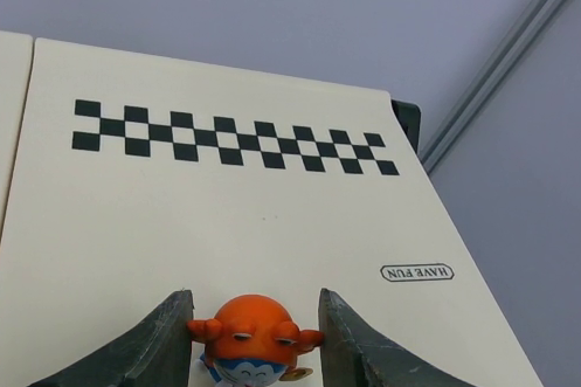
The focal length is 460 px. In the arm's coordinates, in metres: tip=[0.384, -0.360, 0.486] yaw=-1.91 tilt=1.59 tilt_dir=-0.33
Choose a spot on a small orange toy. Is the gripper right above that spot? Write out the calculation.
Small orange toy: pixel (253, 341)
Where the gripper would land: (255, 302)
Gap right in the picture ≈ -0.003 m
Gap up in the picture ≈ -0.019 m
Picture right, in the arm's axes = (cos(yaw), sin(yaw)) = (cos(-1.91), sin(-1.91)) = (-0.333, -0.943)
Picture up, in the arm's axes = (-sin(yaw), cos(yaw)) = (0.943, -0.333)
Move = gap right * picture right + gap up * picture up = -0.003 * (-0.333, -0.943) + (-0.019) * (0.943, -0.333) = (-0.017, 0.009) m
New position = tip + move = (0.384, -0.360) + (-0.017, 0.009) = (0.367, -0.351) m
Length of the move = sqrt((-0.017)^2 + 0.009^2) = 0.019 m
Lined up (within 0.02 m)? 0.019 < 0.02, so yes
